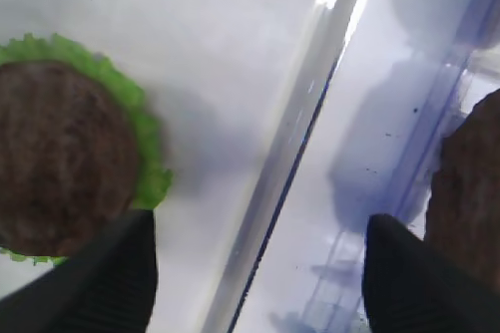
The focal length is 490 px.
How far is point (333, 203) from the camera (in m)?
0.254
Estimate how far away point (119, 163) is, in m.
0.225
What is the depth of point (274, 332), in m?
0.271
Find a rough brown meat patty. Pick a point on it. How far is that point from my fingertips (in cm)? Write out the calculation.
Where the fingertips would meet: pixel (265, 237), depth ≈ 12.2 cm
Rough brown meat patty: pixel (43, 152), depth ≈ 21.8 cm
Forward = object depth − fingertip depth = 21.8 − 12.2 = 9.6 cm
Right of the fingertips ≈ -9.9 cm
Down from the fingertips ≈ -1.9 cm
Total distance = √(forward² + right² + down²) = √(9.6² + (-9.9)² + (-1.9)²) = 13.9 cm
